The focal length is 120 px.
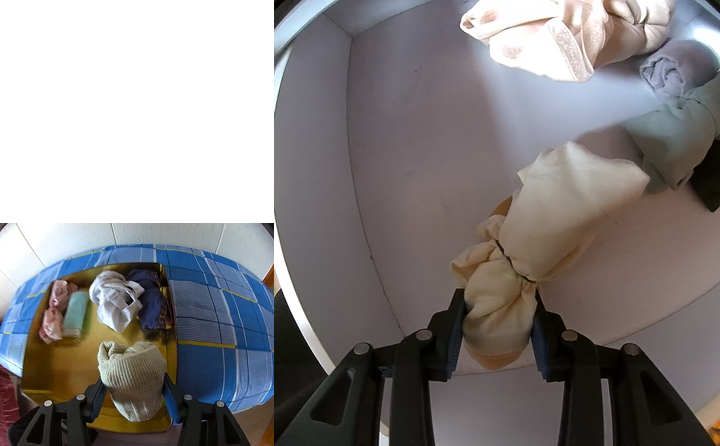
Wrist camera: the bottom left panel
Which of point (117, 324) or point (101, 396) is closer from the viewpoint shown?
point (101, 396)

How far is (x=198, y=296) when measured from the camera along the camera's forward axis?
0.216 metres

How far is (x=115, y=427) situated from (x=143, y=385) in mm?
84

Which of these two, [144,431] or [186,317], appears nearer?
[144,431]

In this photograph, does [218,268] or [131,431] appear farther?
[218,268]

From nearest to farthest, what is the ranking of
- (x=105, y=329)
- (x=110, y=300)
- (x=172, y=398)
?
1. (x=172, y=398)
2. (x=110, y=300)
3. (x=105, y=329)

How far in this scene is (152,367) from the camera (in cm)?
8.9

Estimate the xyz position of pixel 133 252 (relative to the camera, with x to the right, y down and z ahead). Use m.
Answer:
(-0.008, -0.257, 0.295)

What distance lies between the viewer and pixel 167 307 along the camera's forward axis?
159 mm

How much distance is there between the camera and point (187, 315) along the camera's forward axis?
0.201m

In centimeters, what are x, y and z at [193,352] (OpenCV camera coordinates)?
(9.4, 2.8, 17.5)

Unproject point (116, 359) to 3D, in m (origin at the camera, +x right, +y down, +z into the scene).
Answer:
(-0.016, 0.019, 0.089)

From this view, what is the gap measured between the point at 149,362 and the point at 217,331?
0.175m

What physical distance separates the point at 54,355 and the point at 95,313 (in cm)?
12.7

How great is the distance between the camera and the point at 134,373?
0.276 feet

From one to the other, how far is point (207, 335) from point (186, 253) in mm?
288

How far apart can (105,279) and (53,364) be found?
0.199 m

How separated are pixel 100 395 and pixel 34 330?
0.226 meters

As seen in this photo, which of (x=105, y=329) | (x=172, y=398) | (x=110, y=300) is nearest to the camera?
(x=172, y=398)

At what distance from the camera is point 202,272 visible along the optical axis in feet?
0.812

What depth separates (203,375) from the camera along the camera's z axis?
0.520ft

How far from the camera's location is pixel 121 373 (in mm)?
85

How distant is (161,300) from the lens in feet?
0.529
